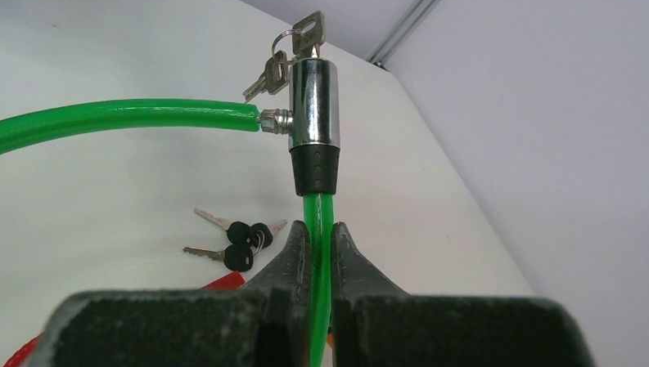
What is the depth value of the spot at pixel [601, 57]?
0.547 metres
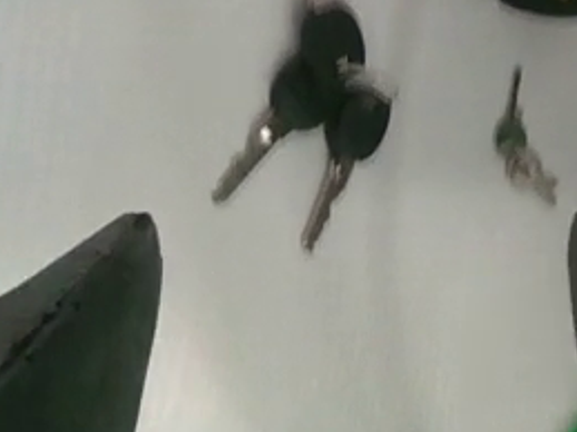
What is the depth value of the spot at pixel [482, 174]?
0.344 metres
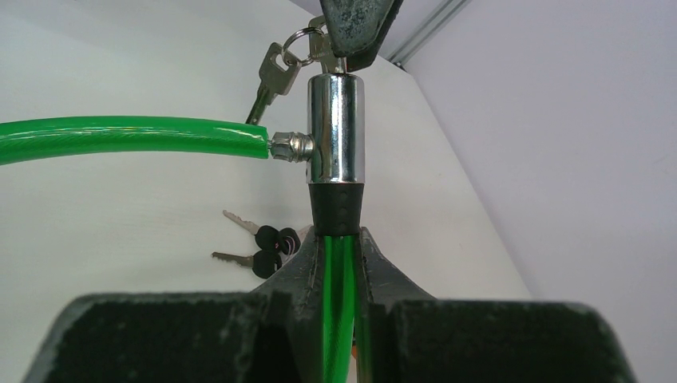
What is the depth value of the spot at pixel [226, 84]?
0.349 metres
